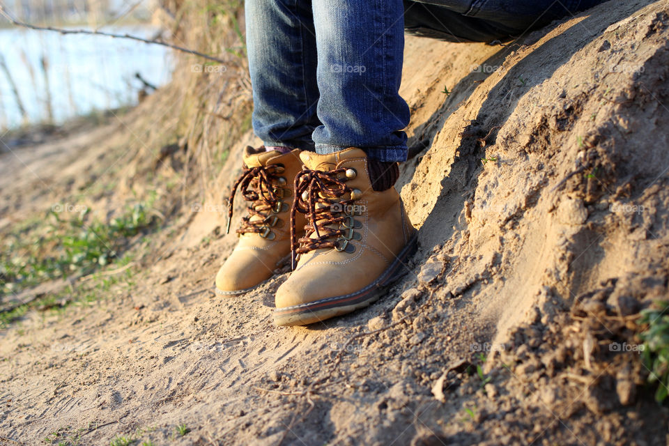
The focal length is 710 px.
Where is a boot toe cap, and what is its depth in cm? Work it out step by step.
Pixel: (242, 272)
Edge pixels: (216, 283), (271, 265)
Size in pixels = sqrt((271 - 216)^2 + (283 - 265)^2) = 58 px
Real size: about 8.2 cm
Distance from the camera = focal length * real size / size in pixels = 710 * 8.2 / 58 = 100.4 cm
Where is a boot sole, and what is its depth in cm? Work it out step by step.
Pixel: (348, 299)
Edge pixels: (277, 324), (417, 246)
Size in pixels = sqrt((417 - 277)^2 + (324 - 246)^2) = 160 px
Real size: about 19.1 cm
Distance from the camera = focal length * real size / size in pixels = 710 * 19.1 / 160 = 84.8 cm
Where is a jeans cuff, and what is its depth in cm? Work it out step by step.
Pixel: (371, 152)
Edge pixels: (316, 148), (407, 154)
Size in pixels = sqrt((407 - 316)^2 + (154 - 148)^2) = 91 px
Real size: about 11.5 cm
Distance from the camera = focal length * real size / size in pixels = 710 * 11.5 / 91 = 89.7 cm
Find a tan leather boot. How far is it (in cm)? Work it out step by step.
Pixel: (342, 240)
Edge pixels: (321, 320), (363, 151)
Size in pixels = sqrt((363 - 321)^2 + (320 - 151)^2) = 174 px
Real size: about 21.5 cm
Distance from the camera = focal length * real size / size in pixels = 710 * 21.5 / 174 = 87.7 cm
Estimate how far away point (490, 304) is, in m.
0.766
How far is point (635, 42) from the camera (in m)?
0.806
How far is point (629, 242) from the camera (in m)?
0.709
